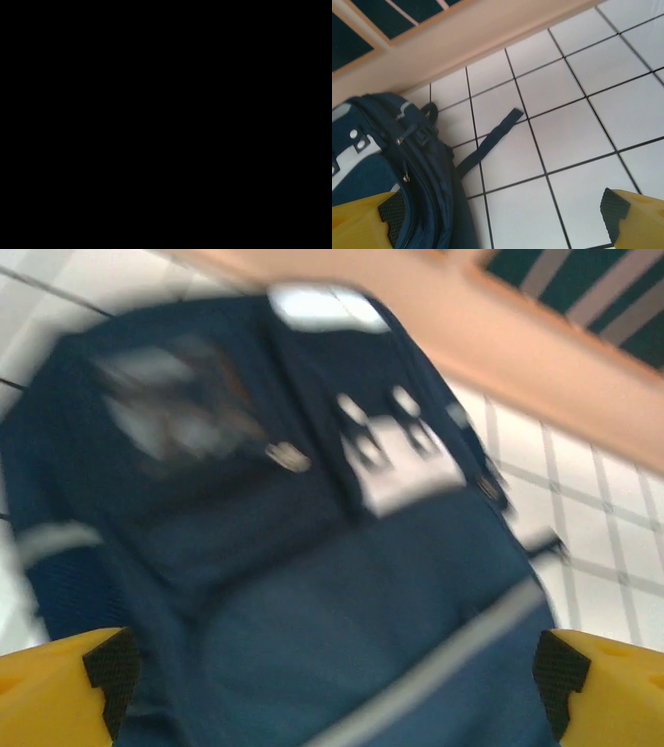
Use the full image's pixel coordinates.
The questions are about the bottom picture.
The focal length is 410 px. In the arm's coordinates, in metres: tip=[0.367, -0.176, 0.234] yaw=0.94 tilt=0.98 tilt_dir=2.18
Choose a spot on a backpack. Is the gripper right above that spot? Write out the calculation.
Backpack: at (311, 560)
Spot straight below the gripper: (208, 675)
Error right in the image ≈ 0.053 m
Error up in the image ≈ 0.068 m
Image right, in the arm's axes = (cos(yaw), sin(yaw)) = (cos(0.94), sin(0.94)) = (0.590, 0.808)
Image up, in the arm's axes = (-sin(yaw), cos(yaw)) = (-0.808, 0.590)
Move = error right × image right + error up × image up = 0.053 × (0.590, 0.808) + 0.068 × (-0.808, 0.590) = (-0.024, 0.083) m
Target = tip + move = (0.367, -0.176) + (-0.024, 0.083) = (0.343, -0.093) m
Distance to move = √((-0.024)² + 0.083²) = 0.086 m
Lined up (within 0.02 m)? 0.086 ≥ 0.02, so no
